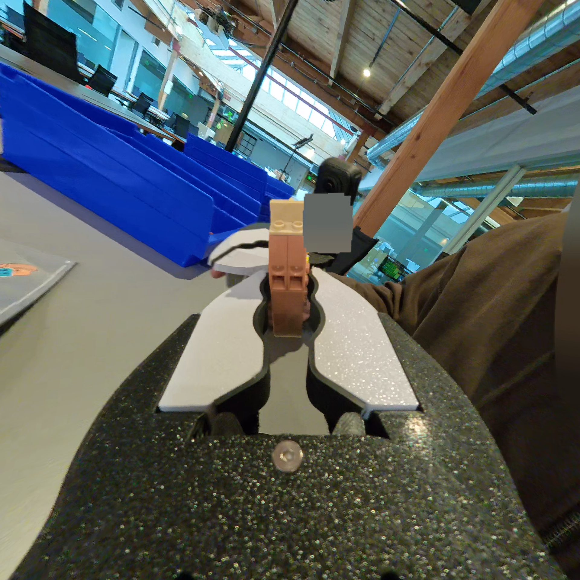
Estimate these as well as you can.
<question>Distance of the spot at pixel (161, 327) from camera < 0.33 metres?</question>
<answer>yes</answer>
<question>Pick the nearer of the brown lego build at (287, 276) and the spot at pixel (527, 461).</question>
<answer>the brown lego build at (287, 276)</answer>
<question>Compute the depth of the spot at pixel (114, 422) in camera coordinates.</question>
<answer>0.060 metres</answer>
<question>How far into the scene is the spot at pixel (86, 313), counting from the camera?</question>
<answer>0.188 metres</answer>
